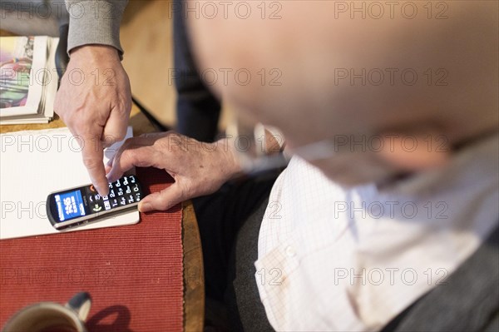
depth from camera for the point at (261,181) 86.0 centimetres
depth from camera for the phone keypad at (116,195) 67.5 centimetres
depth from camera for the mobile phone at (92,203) 66.3 centimetres
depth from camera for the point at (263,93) 41.4 centimetres
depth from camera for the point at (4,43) 80.6 centimetres
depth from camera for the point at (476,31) 39.3 centimetres
